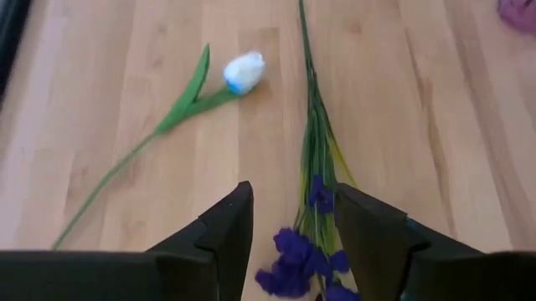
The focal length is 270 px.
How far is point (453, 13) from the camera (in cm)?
30.2
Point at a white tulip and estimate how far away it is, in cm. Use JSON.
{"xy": [244, 69], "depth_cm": 27.0}
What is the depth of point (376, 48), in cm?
29.9
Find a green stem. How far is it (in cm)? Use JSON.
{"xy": [129, 157], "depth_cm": 29.3}
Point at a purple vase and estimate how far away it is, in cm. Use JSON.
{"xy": [512, 12], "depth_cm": 27.9}
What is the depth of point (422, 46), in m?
0.29
